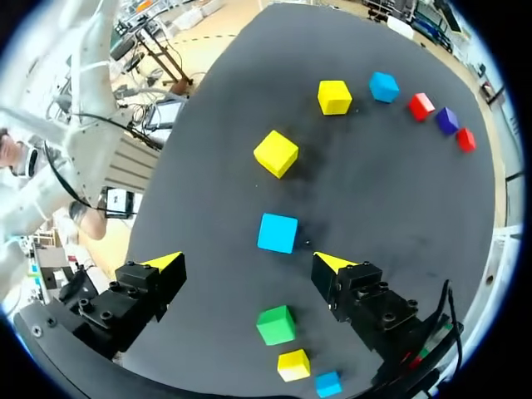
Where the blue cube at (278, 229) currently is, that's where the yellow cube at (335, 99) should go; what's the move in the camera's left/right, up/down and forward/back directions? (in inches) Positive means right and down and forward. (-2.6, 5.1, -0.3)
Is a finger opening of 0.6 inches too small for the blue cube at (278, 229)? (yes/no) yes
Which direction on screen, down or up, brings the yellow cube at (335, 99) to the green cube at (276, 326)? down
